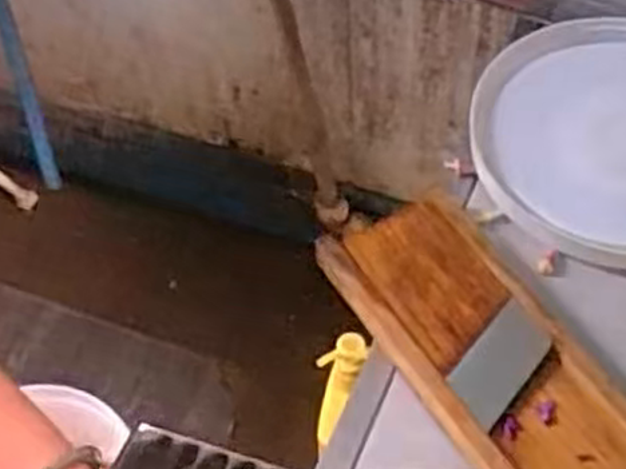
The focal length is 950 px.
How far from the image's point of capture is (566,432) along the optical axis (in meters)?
0.564

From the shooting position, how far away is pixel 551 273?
65.7 centimetres

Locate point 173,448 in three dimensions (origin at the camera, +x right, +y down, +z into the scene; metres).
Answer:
(-0.028, 0.044, 0.201)

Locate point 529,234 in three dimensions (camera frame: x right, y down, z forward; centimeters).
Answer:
(15.4, 0.0, 66.6)

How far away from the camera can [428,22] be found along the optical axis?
3.121ft

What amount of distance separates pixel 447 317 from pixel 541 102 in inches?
8.84

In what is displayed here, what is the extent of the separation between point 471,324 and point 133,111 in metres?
0.774

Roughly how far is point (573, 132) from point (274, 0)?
42.4cm

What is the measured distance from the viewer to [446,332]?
602mm

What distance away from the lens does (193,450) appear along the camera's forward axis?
20.4 cm

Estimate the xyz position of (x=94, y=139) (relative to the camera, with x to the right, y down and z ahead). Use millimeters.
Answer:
(-304, -135, 1359)

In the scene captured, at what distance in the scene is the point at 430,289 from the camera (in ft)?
2.031

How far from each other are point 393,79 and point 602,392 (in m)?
0.532

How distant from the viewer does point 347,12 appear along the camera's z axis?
3.225ft

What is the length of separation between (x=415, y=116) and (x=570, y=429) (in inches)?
21.77

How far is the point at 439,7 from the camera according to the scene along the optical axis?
93.1 centimetres

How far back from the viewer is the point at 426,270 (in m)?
0.627
